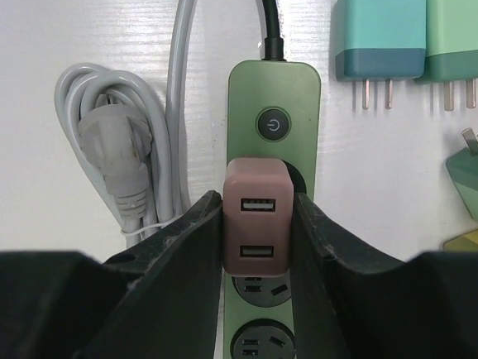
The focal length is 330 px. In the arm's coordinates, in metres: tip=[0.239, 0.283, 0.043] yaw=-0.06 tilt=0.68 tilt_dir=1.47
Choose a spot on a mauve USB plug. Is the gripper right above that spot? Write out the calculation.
Mauve USB plug: pixel (257, 239)
Going straight down, the gripper lands at: (257, 198)
Gap right in the image ~ -0.001 m
Gap up in the image ~ -0.006 m
Image right, in the arm's axes = (cos(yaw), sin(yaw)) = (cos(-0.06), sin(-0.06)) = (0.998, -0.060)
Image up, in the arm's axes = (-sin(yaw), cos(yaw)) = (0.060, 0.998)
Move = gap right * image right + gap up * image up = -0.001 * (0.998, -0.060) + (-0.006) * (0.060, 0.998) = (-0.001, -0.006) m
Goal = tip + move = (0.239, 0.283) + (-0.001, -0.006) = (0.238, 0.277) m
Distance to move = sqrt((-0.001)**2 + (-0.006)**2) = 0.006 m
Lined up (within 0.02 m)? 0.006 < 0.02, so yes
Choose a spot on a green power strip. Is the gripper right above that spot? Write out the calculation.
Green power strip: pixel (273, 94)
Going straight down, the gripper lands at: (257, 198)
Gap right in the image ~ 0.008 m
Gap up in the image ~ 0.047 m
Image right, in the arm's axes = (cos(yaw), sin(yaw)) = (cos(-0.06), sin(-0.06)) = (0.998, -0.060)
Image up, in the arm's axes = (-sin(yaw), cos(yaw)) = (0.060, 0.998)
Move = gap right * image right + gap up * image up = 0.008 * (0.998, -0.060) + 0.047 * (0.060, 0.998) = (0.011, 0.046) m
Goal = tip + move = (0.239, 0.283) + (0.011, 0.046) = (0.250, 0.329) m
Distance to move = sqrt(0.011**2 + 0.046**2) = 0.047 m
Lined up (within 0.02 m)? 0.047 >= 0.02, so no
